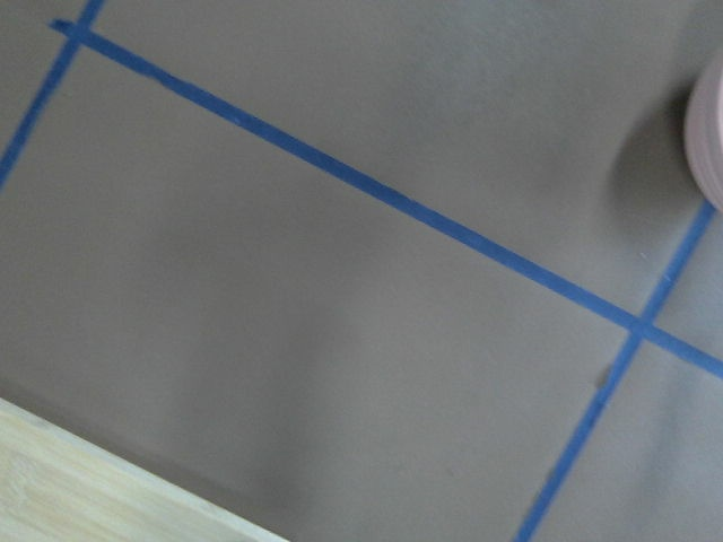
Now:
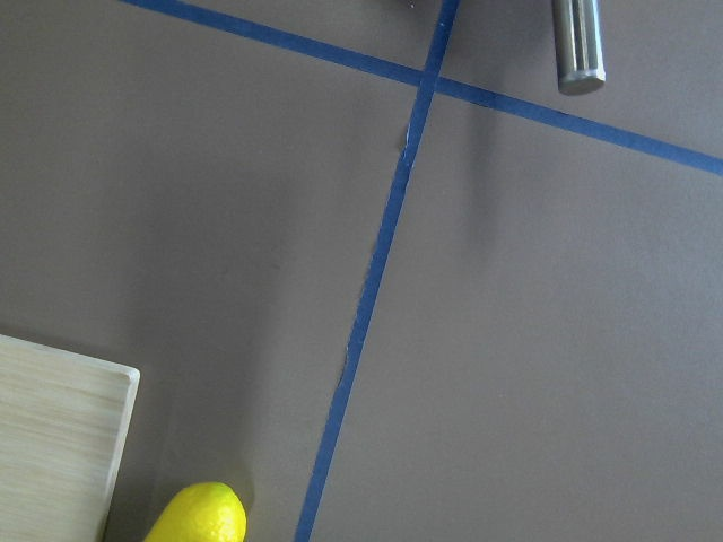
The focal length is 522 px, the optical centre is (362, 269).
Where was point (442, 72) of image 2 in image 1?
[655, 322]
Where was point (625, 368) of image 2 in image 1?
out of view
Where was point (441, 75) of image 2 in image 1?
[653, 324]
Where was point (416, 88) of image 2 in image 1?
[626, 331]
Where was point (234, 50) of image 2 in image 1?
[462, 258]
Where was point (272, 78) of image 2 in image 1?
[492, 292]
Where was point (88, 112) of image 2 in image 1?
[310, 285]
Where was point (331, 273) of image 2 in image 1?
[503, 490]
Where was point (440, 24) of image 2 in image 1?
[664, 276]
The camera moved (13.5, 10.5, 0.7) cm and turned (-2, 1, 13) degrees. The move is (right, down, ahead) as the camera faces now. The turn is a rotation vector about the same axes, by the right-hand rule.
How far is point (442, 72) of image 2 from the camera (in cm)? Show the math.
Match in image 1: (655, 322)
Lens distortion: small
Without the rotation = (655, 322) rotated by (2, -1, -13) degrees = (645, 238)
Shift in x = 645 − 442 = 203 px
Pixels from centre = 645 − 362 = 283 px
Depth = (focal length × move right − pixels from centre × move ahead) ÷ shift = (522 × 13.5 − 283 × 0.7) ÷ 203 = (7047 − 198.1) ÷ 203 = 6848.9 ÷ 203 = 33.7 cm
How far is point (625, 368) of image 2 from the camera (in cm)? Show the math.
Match in image 1: out of view, so can't triangulate
Depth ≈ 35.1 cm
